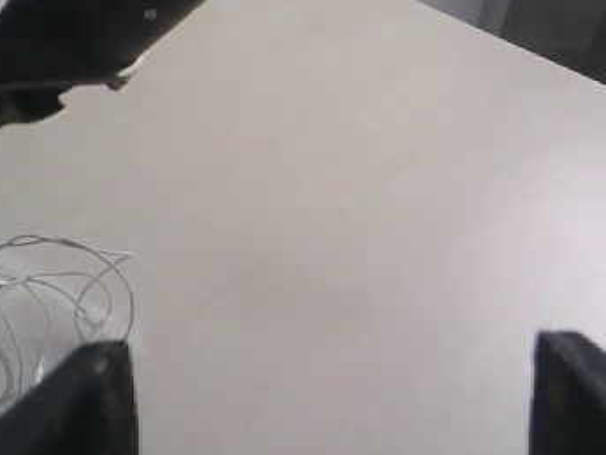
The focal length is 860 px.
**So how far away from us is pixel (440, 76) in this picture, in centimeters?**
94.3 cm.

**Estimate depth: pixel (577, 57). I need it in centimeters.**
265.4 cm.

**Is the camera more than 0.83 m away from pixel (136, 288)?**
No.

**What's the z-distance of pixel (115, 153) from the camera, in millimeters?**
764 mm.

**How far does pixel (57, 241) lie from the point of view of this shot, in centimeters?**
66.8 cm.

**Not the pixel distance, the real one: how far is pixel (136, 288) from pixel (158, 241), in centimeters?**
5.5 cm.

